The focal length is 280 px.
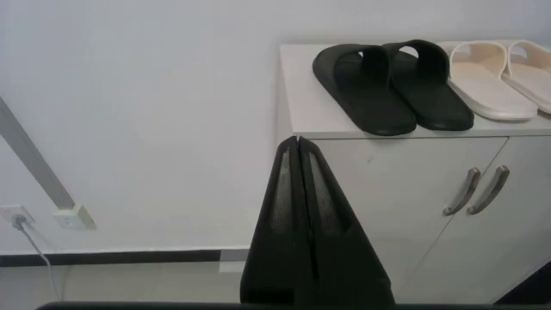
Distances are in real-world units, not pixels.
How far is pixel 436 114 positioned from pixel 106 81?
513mm

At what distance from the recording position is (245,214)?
740mm

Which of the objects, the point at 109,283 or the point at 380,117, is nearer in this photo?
the point at 380,117

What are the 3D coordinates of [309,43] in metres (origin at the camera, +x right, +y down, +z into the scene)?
(0.062, -0.196, 0.476)

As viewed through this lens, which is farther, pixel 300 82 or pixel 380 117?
pixel 300 82

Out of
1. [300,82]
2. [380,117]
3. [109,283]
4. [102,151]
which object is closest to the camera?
[380,117]

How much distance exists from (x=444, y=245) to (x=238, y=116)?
41.7 centimetres

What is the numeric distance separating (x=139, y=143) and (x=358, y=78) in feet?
1.491

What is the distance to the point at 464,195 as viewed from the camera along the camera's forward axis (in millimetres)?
340

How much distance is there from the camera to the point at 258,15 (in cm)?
44.3

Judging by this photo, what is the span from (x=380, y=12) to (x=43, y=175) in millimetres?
742

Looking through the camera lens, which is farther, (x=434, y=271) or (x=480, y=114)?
(x=434, y=271)

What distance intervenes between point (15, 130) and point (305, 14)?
58.3 centimetres

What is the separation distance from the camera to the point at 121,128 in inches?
21.74

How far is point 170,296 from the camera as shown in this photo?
788mm

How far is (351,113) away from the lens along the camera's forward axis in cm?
28.1

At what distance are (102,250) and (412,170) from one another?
0.853m

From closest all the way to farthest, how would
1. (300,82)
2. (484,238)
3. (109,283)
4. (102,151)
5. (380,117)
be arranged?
(380,117) → (300,82) → (484,238) → (102,151) → (109,283)

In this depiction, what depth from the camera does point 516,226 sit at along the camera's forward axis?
0.414 metres

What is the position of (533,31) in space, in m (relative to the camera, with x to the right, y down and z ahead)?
(0.467, -0.227, 0.496)

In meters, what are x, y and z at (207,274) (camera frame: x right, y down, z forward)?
(-0.195, 0.347, 0.838)

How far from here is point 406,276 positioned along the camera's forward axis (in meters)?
0.502

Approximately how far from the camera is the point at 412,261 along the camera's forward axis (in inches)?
18.18
